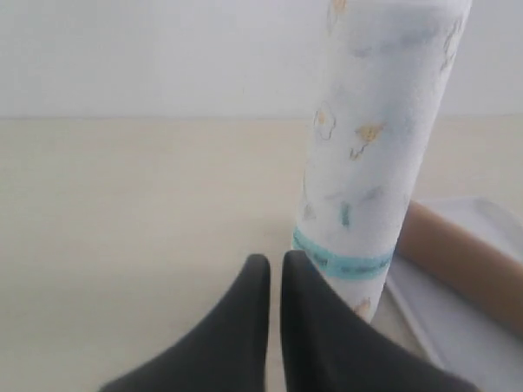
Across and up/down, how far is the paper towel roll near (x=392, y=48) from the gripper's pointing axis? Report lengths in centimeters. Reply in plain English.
To line the gripper up with the paper towel roll near (x=392, y=48) in its own frame, it should move 6.2 cm to the right and 6.2 cm up.
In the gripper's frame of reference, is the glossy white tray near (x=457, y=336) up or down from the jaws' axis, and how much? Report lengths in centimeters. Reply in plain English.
For the arm to point straight at the glossy white tray near (x=457, y=336), its up/down shift in the gripper's own frame is 16.6 cm down.
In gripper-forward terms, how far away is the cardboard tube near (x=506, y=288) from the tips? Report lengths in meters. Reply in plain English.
Measured along the approach axis, the fingertips are short of the cardboard tube near (x=506, y=288) by 0.200 m.
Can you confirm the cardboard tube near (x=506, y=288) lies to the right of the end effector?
Yes.
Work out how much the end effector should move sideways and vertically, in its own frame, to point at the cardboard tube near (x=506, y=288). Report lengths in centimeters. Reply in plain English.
The alignment correction needed for the cardboard tube near (x=506, y=288) in the gripper's frame is 18.6 cm to the right and 12.7 cm down.
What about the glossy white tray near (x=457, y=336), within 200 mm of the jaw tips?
No.
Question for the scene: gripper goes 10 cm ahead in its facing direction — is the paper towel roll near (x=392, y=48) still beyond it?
Yes.
